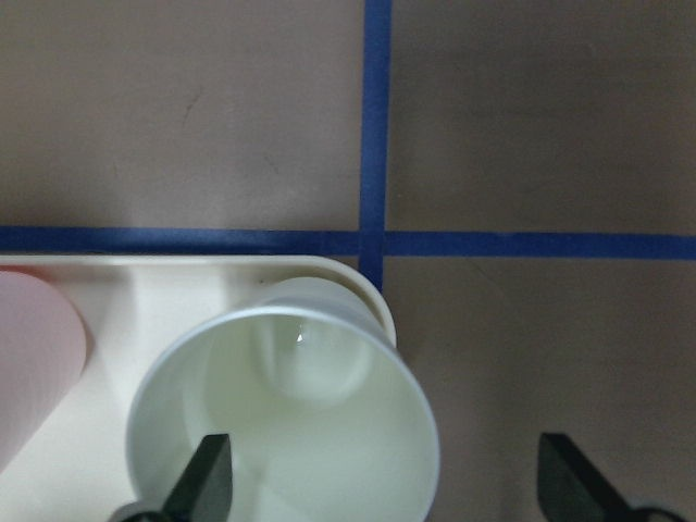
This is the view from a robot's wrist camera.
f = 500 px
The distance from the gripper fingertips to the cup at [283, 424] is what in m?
Something like 0.047 m.
